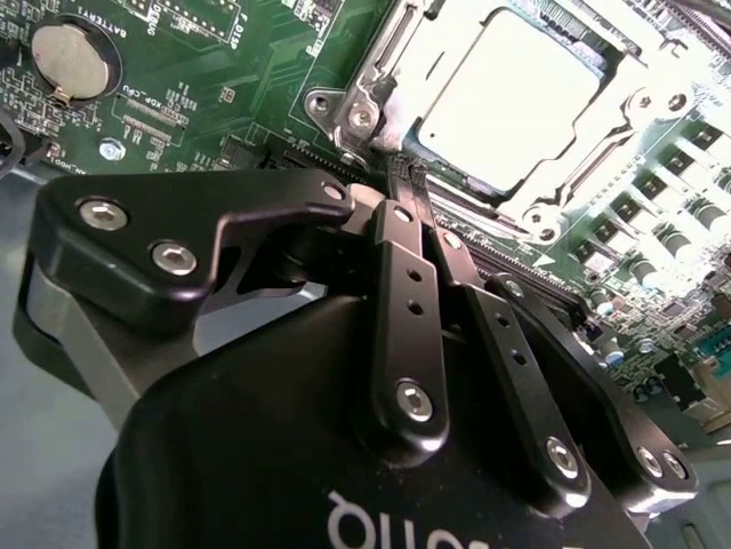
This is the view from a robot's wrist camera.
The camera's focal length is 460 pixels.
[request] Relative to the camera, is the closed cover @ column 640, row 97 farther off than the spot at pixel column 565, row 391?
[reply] Yes.
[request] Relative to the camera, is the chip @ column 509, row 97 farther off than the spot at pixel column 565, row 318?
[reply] No.
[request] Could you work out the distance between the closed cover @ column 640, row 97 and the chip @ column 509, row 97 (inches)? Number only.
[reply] 1.5
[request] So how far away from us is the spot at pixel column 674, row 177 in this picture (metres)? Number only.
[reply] 0.148
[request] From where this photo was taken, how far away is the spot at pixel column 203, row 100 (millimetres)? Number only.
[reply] 137
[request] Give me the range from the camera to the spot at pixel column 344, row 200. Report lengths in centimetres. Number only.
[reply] 11.8
